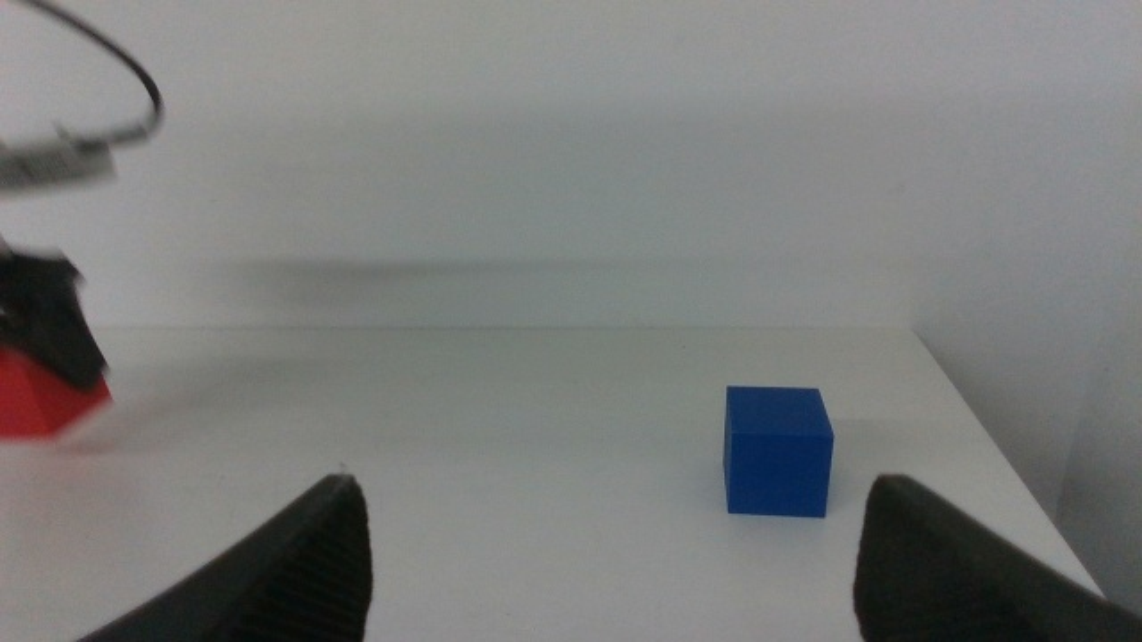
Please check if the blue cube's width goes beyond 80 mm. Reply YES or NO. -> NO
How far back from the lens is the blue cube (mm)? -> 410
